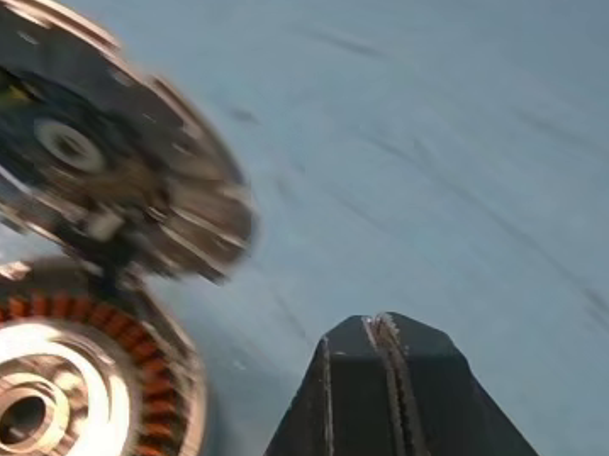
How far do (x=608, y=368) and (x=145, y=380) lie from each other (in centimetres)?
14.8

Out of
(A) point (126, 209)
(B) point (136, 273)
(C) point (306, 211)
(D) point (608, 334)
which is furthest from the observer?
(C) point (306, 211)

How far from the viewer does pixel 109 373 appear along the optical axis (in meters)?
0.178

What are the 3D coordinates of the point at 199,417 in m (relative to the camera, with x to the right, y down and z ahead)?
(-0.027, 0.050, 0.173)

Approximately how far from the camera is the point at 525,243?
24.9cm

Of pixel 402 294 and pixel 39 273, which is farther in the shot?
pixel 402 294

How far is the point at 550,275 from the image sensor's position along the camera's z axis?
0.787 feet

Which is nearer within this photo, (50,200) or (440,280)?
(50,200)

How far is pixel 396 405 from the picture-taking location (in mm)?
73

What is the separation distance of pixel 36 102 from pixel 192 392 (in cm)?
8.3

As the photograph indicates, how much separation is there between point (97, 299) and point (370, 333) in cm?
11.9

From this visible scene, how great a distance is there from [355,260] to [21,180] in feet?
0.390

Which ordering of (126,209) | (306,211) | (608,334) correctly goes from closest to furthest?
(126,209) → (608,334) → (306,211)

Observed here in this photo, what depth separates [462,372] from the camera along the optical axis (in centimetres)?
8.0

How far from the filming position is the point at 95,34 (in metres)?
0.120

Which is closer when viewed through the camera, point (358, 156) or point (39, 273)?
point (39, 273)

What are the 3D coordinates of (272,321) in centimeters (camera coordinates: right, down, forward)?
(-1.1, 3.1, 22.4)

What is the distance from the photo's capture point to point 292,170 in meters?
0.269

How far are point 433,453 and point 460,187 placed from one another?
207mm

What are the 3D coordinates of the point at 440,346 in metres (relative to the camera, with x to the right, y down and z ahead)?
(0.017, 0.015, 0.085)

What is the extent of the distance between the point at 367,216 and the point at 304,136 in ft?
0.159

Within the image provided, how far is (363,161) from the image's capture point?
0.272 meters

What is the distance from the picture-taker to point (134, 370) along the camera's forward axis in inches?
7.01
